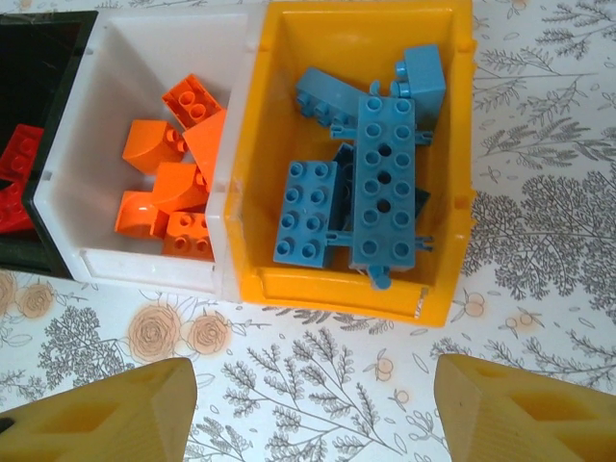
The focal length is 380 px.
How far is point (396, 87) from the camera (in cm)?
21.6
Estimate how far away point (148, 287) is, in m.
0.241
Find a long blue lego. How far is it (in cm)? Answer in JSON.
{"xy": [420, 76], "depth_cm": 21.1}
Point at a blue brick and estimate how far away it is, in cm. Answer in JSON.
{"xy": [313, 190], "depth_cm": 22.4}
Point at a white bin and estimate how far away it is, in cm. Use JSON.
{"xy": [141, 50], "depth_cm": 27.1}
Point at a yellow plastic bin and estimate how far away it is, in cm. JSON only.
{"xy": [356, 42], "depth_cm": 23.4}
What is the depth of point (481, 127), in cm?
26.6
